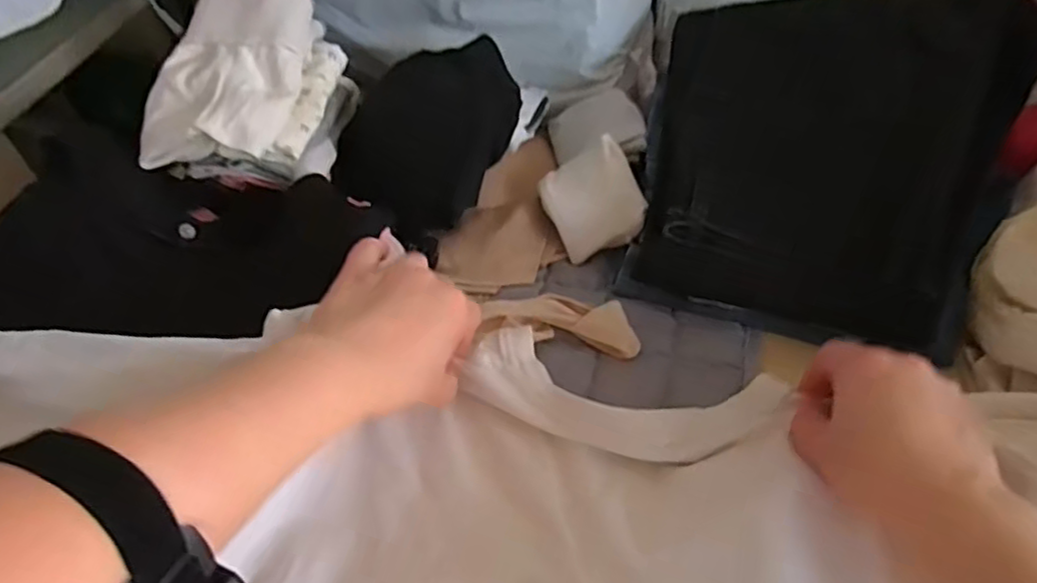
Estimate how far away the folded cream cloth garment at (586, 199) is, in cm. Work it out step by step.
Edge pixels: (578, 154), (624, 245)
True size ≈ 7.7 cm
Apparent size = √((624 − 578)² + (245 − 154)²) = 102 px
Focal length ≈ 660 px
Depth = focal length × true size ÷ apparent size = 660 × 7.7 ÷ 102 = 49.8 cm
